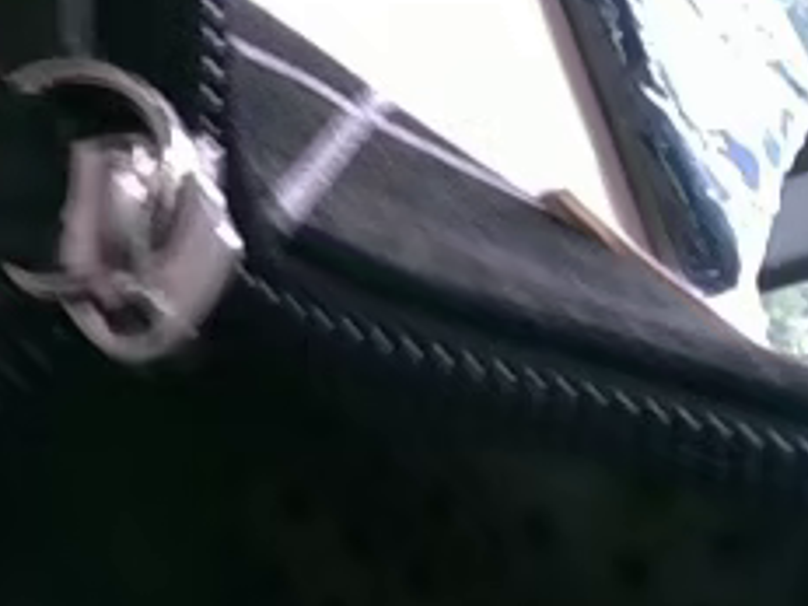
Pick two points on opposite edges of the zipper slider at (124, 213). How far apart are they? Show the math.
Actual span ≈ 1.5 cm
Edges: (122, 359), (127, 75)
Span in pixels = √((127 − 122)² + (359 − 75)²) = 284 px
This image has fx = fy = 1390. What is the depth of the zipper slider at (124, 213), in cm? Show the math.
Depth = focal length × actual span ÷ span in pixels = 1390 × 1.5 ÷ 284 = 7.3 cm
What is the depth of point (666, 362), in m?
0.07
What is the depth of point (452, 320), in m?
0.08
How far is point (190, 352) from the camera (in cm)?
7.5
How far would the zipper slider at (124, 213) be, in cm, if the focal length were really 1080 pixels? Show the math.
Depth = focal length × actual span ÷ span in pixels = 1080 × 1.5 ÷ 284 = 5.7 cm
